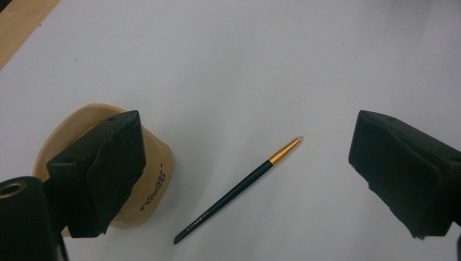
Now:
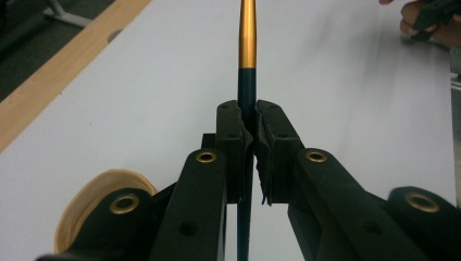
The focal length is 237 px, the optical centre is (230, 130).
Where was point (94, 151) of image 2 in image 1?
[81, 91]
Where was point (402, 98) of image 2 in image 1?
[438, 29]
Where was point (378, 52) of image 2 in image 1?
out of view
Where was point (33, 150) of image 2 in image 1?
[16, 90]
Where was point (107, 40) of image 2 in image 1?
out of view
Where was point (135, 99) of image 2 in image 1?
[123, 33]
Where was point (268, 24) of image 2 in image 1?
out of view
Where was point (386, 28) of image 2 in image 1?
out of view
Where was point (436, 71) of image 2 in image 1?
out of view
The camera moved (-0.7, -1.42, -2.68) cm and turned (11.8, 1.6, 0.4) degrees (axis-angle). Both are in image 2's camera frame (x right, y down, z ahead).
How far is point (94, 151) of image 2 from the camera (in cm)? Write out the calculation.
Same point in image 1: (81, 91)
Lens distortion: small
With the camera's turn undone = (81, 91) rotated by (-11.8, -1.6, -0.4) degrees = (73, 141)
Disparity in x = 73 - 94 = -21 px
Pixels from centre = 73 - 230 = -157 px
Depth = (focal length · move right - pixels from centre · move ahead) / disparity = (237 · (-0.7) - (-157) · (-2.68)) / (-21) = (-165.9 - 420.76) / (-21) = -586.66 / (-21) = 27.9 cm
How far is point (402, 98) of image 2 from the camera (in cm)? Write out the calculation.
Same point in image 1: (438, 29)
Lens distortion: small
With the camera's turn undone = (438, 29) rotated by (-11.8, -1.6, -0.4) degrees = (414, 83)
Disparity in y = 83 - 98 = -15 px
Pixels from centre = 83 - 130 = -47 px
Depth = (focal length · move down - pixels from centre · move ahead) / disparity = (237 · (-1.42) - (-47) · (-2.68)) / (-15) = (-336.54 - 125.96) / (-15) = -462.5 / (-15) = 30.8 cm
